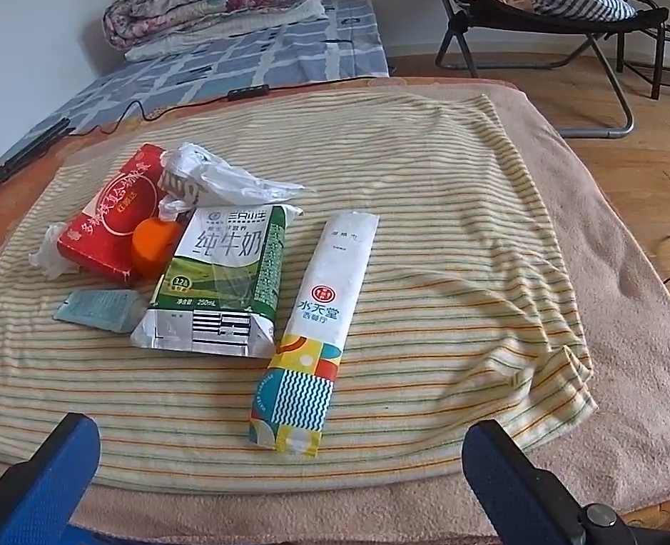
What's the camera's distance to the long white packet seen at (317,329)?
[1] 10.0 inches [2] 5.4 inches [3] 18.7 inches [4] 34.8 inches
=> [1]
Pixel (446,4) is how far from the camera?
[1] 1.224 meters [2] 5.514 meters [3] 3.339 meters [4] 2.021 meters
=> [1]
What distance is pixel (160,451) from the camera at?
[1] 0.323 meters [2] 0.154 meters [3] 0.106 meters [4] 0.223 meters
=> [4]
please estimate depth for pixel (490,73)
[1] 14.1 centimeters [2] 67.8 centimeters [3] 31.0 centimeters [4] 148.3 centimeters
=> [4]
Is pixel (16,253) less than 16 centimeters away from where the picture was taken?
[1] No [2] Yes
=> [1]
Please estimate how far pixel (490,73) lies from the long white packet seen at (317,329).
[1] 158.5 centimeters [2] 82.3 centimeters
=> [1]
